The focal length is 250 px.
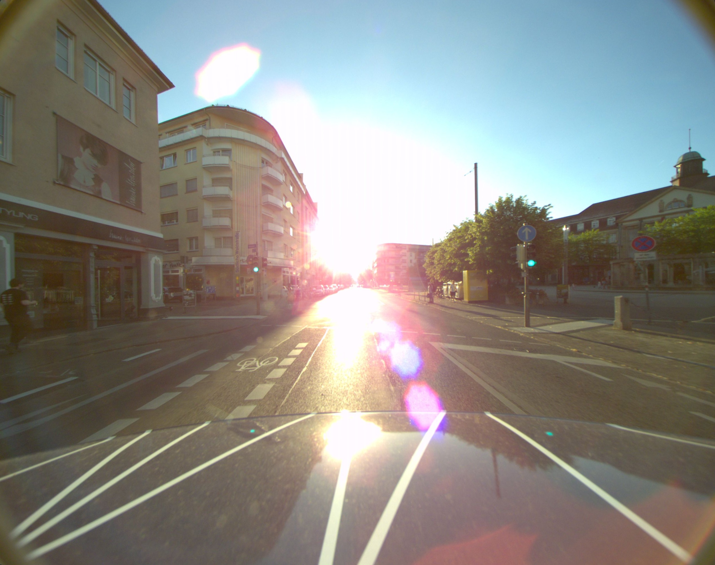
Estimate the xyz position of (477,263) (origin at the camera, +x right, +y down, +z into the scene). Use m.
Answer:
(8.43, -1.54, 17.91)

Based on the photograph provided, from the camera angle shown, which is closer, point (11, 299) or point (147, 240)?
point (11, 299)

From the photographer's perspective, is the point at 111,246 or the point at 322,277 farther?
the point at 322,277

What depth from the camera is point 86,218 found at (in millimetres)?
8520

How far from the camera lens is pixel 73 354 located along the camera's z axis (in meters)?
6.39

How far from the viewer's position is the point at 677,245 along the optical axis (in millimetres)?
38715

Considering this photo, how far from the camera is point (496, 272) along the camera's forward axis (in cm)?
1670

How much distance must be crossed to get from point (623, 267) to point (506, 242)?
29104 millimetres

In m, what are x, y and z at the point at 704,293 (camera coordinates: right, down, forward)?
(29.02, 0.71, 21.08)

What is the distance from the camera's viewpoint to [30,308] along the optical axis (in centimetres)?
606

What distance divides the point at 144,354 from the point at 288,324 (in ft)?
16.4

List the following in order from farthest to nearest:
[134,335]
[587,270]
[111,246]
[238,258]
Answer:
1. [587,270]
2. [238,258]
3. [111,246]
4. [134,335]

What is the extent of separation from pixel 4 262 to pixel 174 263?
78.5 ft

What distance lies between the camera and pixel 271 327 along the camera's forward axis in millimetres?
10155

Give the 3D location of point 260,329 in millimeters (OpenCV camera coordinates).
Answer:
(-3877, 1750, 9908)

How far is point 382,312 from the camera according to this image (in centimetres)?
1481

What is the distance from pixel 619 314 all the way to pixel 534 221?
29.7 feet

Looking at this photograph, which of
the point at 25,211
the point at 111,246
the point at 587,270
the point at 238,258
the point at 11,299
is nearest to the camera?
the point at 11,299

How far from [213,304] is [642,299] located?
3487cm

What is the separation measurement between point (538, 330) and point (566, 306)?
957 cm

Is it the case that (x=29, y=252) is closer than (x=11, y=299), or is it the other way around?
(x=11, y=299)

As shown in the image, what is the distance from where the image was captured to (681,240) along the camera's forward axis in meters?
38.5

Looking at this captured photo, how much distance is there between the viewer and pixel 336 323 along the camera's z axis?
10473mm
